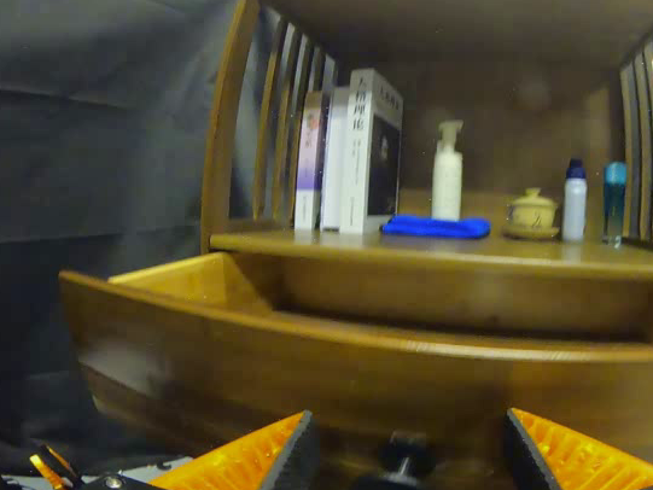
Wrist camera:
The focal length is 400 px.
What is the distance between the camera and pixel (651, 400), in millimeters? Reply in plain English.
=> From the viewpoint of this photo, pixel (651, 400) is 114 mm away.
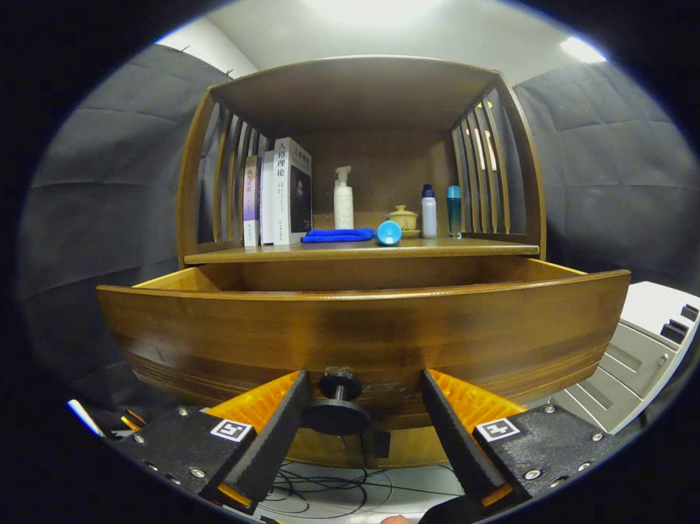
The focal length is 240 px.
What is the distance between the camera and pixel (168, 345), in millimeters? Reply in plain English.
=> From the viewpoint of this photo, pixel (168, 345) is 145 mm away.
